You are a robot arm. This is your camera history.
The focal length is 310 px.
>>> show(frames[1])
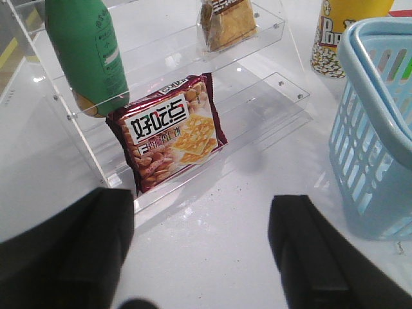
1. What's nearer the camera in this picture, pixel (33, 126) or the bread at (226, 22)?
bread at (226, 22)
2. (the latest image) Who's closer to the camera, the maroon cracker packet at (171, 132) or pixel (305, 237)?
pixel (305, 237)
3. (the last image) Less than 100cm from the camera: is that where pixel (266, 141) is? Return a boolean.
True
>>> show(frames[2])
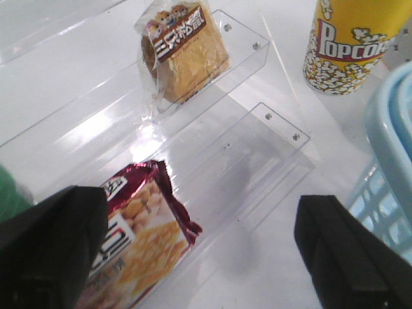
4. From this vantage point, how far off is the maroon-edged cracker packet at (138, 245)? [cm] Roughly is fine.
26
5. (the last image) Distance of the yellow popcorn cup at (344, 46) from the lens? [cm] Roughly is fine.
38
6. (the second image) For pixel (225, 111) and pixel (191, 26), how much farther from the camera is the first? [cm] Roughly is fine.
18
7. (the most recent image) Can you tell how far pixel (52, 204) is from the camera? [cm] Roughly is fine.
9
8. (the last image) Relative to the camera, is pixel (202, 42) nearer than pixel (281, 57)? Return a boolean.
True
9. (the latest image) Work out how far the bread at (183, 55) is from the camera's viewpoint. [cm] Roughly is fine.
27
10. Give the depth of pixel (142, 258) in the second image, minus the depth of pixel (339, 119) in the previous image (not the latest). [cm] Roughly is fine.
-15
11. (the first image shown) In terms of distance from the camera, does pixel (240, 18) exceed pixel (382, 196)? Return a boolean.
True
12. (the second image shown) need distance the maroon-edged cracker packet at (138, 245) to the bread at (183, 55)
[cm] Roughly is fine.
16
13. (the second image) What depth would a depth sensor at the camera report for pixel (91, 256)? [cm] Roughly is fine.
9
